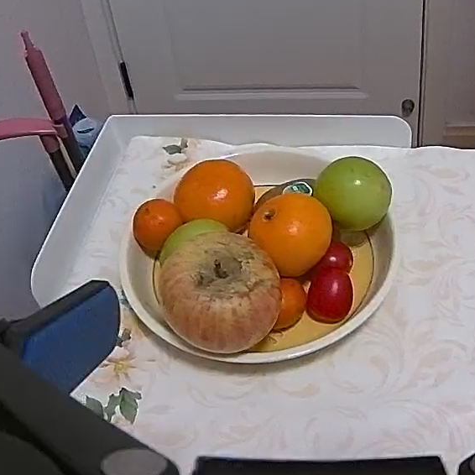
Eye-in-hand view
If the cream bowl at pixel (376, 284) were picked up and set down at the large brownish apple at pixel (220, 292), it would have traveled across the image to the left.
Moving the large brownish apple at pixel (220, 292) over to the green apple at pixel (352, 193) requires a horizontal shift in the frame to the right.
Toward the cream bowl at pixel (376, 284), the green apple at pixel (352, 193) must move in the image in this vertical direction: down.
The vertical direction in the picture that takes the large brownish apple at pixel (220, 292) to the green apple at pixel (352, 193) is up.
